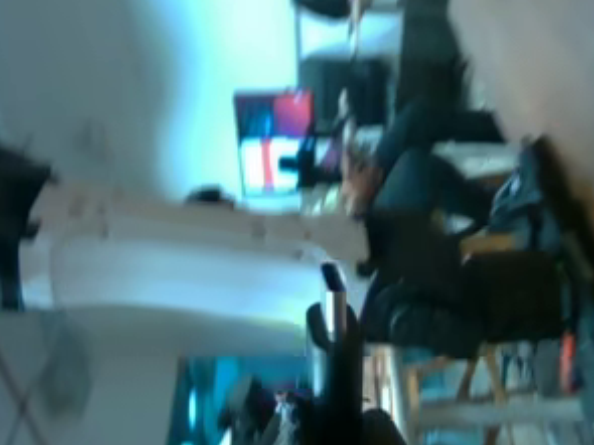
[request] Need depth of the spot at pixel (65, 411) from the camera.
[reply] about 3676 millimeters
[request] How far is the spot at pixel (49, 395) from me, looking through this camera?
[reply] about 3657 millimeters
[request] What's the distance from my viewpoint to the spot at pixel (282, 214)?
[reply] about 393 millimeters
[request] Check which of the spot at pixel (337, 353) and the spot at pixel (27, 222) is farther from the camera.
[reply] the spot at pixel (27, 222)
[request] What depth would a depth sensor at the camera report for the spot at pixel (544, 168)?
[reply] about 504 millimeters
[request] I'd like the distance from the camera to the spot at pixel (170, 115).
[reply] about 3539 millimeters
[request] Next, the distance between the spot at pixel (49, 395) and the spot at pixel (170, 115).
[reply] about 1639 millimeters
